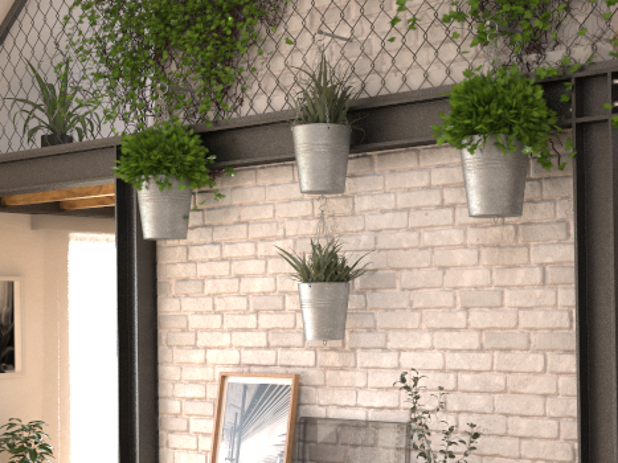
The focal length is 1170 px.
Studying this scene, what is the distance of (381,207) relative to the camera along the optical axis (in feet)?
13.9

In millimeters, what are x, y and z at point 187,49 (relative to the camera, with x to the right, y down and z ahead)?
(-479, -722, 4774)

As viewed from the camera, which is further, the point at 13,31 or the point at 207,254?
the point at 13,31

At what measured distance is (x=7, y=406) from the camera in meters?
6.79

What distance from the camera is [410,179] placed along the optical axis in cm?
415

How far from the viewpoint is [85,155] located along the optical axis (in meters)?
5.33

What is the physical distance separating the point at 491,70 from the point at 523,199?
50 cm

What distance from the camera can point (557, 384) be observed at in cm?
371

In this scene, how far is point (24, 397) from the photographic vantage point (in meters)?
6.88

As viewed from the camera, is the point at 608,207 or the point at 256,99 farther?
the point at 256,99

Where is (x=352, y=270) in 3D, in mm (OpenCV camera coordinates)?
(162, 144, 4315)

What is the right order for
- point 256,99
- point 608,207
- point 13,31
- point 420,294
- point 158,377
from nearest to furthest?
1. point 608,207
2. point 420,294
3. point 256,99
4. point 158,377
5. point 13,31

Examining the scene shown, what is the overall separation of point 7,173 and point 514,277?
112 inches

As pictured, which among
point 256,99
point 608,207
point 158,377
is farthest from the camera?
point 158,377

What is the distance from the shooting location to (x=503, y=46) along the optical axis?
389 centimetres

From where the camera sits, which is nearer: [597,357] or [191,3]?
[597,357]

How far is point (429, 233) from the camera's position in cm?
409

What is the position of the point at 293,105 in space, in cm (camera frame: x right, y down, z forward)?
(-6, -48, 453)

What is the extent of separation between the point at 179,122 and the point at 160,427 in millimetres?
1290

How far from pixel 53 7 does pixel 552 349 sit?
3.01 metres

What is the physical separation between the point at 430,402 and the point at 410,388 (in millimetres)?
163

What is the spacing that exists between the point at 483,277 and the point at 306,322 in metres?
0.65

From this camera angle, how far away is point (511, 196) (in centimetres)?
362
